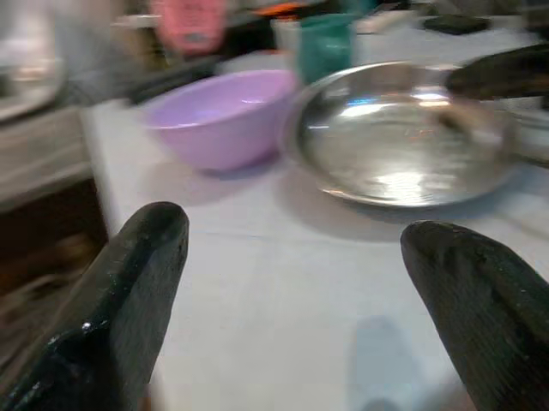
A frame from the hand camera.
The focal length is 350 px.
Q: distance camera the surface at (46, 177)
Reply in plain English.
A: The surface at (46, 177) is at a depth of 16.4 in.
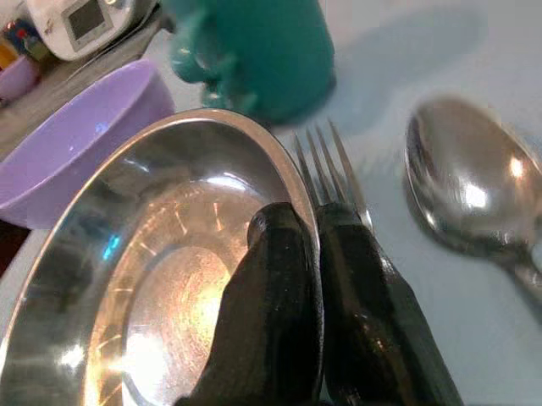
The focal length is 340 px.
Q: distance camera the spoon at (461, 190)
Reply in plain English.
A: The spoon at (461, 190) is at a depth of 4.3 in.
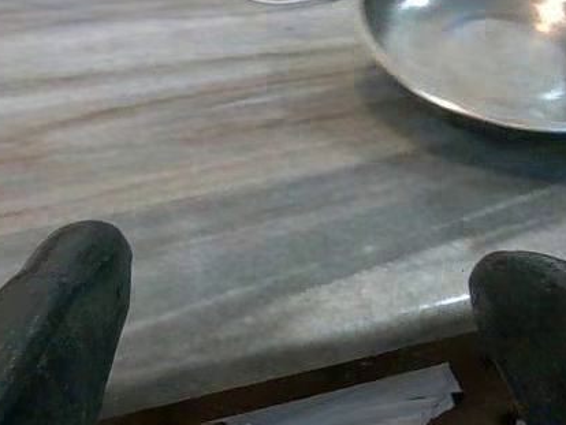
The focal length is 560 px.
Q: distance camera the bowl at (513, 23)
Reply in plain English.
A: The bowl at (513, 23) is at a depth of 11.6 in.
